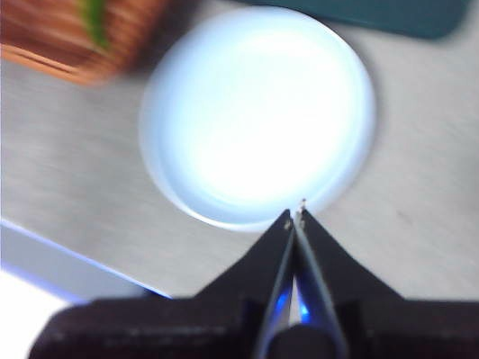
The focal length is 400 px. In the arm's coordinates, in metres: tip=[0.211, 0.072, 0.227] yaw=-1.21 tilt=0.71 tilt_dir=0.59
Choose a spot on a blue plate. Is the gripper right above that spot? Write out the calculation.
Blue plate: pixel (256, 112)
Going straight down, the gripper lands at: (343, 262)
Gap right in the image ≈ -0.076 m
Gap up in the image ≈ 0.132 m
Image right, in the arm's axes = (cos(yaw), sin(yaw)) = (cos(-1.21), sin(-1.21)) = (0.353, -0.936)
Image up, in the arm's axes = (-sin(yaw), cos(yaw)) = (0.936, 0.353)
Move = gap right * image right + gap up * image up = -0.076 * (0.353, -0.936) + 0.132 * (0.936, 0.353) = (0.097, 0.118) m
New position = tip + move = (0.211, 0.072) + (0.097, 0.118) = (0.308, 0.190) m
Length of the move = sqrt(0.097^2 + 0.118^2) = 0.153 m
Lined up (within 0.02 m)? 0.153 >= 0.02, so no
